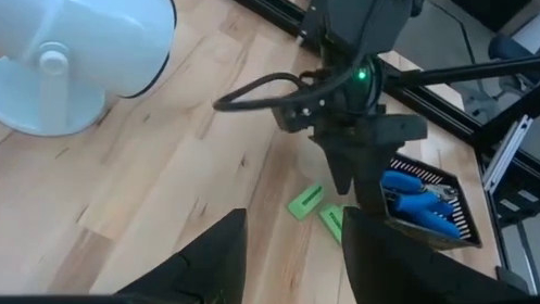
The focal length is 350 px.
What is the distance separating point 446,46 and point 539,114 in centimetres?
328.3

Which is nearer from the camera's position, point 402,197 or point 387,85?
point 402,197

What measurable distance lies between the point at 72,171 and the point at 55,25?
0.443 ft

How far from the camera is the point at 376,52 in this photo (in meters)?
0.320

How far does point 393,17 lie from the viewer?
1.009 ft

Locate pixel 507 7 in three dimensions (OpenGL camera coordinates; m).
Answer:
(2.849, 1.736, -4.234)

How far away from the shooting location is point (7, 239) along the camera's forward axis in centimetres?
26.4

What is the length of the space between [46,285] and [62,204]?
0.068 meters

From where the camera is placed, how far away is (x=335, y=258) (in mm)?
394

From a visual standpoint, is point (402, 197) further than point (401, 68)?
No

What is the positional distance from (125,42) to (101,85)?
4.6 cm

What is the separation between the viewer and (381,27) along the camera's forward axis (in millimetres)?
310

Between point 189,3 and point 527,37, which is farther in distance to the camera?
point 527,37

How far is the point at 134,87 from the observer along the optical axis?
30.6cm

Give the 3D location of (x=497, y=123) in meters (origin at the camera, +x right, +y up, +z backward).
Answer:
(0.433, 0.055, -0.671)

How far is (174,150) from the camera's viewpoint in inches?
15.00

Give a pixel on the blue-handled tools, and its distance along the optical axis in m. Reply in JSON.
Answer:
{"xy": [418, 194], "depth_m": 0.437}

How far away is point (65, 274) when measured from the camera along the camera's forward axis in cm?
26.8
